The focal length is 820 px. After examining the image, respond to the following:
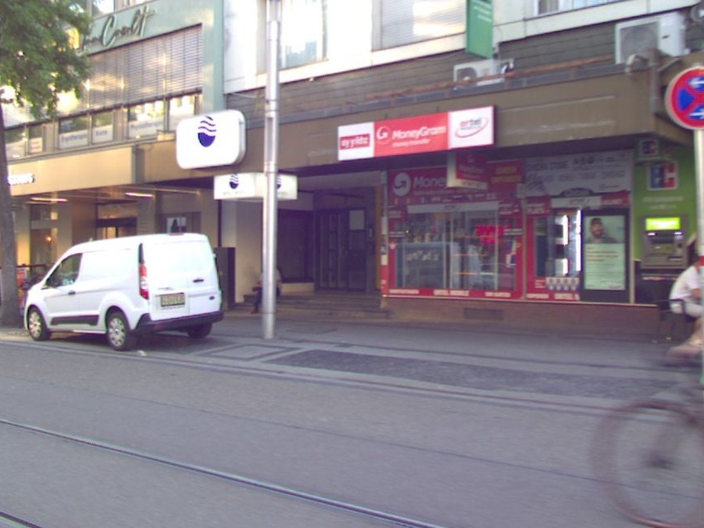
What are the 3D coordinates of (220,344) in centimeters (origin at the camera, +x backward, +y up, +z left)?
(-1368, -131, 220)

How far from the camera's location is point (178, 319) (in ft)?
43.5

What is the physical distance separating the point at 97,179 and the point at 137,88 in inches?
152

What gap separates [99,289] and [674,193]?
9391 mm

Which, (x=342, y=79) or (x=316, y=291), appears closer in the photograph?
(x=342, y=79)

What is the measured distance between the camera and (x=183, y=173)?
1662cm

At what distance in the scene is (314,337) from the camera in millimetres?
14346

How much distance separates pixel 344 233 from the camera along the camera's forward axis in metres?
20.8

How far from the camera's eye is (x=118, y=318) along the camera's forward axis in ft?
43.5

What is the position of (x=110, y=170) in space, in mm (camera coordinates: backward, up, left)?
(-17834, 1989, 5309)

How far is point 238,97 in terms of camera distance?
62.8 feet

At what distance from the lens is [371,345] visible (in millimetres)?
13036

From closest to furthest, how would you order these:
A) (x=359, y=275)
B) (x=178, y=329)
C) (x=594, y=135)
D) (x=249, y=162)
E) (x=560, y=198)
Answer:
(x=594, y=135)
(x=178, y=329)
(x=560, y=198)
(x=249, y=162)
(x=359, y=275)

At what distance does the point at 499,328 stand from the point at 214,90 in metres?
9.11

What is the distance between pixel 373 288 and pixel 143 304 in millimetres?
8188

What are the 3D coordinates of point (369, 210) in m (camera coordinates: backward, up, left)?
(-20.14, 1.28, -0.42)

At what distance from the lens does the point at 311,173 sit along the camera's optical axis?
16.8 metres

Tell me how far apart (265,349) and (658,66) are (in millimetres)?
6925

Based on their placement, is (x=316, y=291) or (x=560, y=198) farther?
(x=316, y=291)

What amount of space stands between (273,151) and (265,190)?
7.44ft

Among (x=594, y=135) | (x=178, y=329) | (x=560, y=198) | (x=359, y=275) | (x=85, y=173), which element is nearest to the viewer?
(x=594, y=135)

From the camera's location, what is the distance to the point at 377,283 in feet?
65.6
